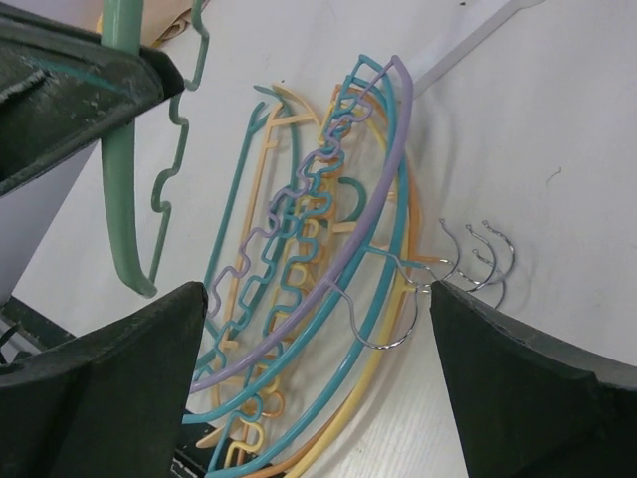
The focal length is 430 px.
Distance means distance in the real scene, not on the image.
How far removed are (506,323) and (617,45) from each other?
1.291 ft

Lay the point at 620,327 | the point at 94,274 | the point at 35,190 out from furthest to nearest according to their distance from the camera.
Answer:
1. the point at 35,190
2. the point at 94,274
3. the point at 620,327

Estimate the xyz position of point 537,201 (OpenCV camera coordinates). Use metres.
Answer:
(0.180, -0.031, 0.350)

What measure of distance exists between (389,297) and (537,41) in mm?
287

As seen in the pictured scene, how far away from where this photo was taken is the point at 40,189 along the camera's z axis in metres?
0.78

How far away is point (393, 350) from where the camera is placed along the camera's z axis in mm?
359

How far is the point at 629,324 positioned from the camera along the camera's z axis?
11.30 inches

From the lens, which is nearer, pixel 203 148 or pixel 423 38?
pixel 423 38

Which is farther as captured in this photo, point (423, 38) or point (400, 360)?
point (423, 38)

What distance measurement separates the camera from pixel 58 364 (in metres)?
0.08

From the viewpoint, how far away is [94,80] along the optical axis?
0.13 meters

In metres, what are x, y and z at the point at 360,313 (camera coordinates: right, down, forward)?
(0.038, 0.067, 0.387)

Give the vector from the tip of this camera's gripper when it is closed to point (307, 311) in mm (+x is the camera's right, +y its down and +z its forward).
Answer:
(-8, 42, 202)

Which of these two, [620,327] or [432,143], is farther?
[432,143]

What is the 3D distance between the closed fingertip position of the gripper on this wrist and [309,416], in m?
0.22

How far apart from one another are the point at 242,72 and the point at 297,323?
0.43 meters

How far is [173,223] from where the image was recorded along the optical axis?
0.57 meters

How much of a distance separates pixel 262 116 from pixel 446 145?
263mm

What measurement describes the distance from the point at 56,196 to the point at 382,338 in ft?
2.40

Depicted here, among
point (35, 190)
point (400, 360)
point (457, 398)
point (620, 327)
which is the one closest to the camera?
point (457, 398)

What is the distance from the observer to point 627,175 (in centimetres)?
32.4

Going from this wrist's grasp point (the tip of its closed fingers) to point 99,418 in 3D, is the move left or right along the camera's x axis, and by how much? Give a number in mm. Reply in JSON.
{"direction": "left", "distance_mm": 40}

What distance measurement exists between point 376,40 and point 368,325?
14.14 inches

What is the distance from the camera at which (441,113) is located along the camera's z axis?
1.420 ft

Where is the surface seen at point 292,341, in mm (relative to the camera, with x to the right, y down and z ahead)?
(-24, 92, 390)

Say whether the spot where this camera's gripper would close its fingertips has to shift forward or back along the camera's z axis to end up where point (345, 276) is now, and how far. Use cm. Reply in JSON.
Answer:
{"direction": "forward", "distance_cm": 20.0}

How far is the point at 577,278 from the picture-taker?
0.31 m
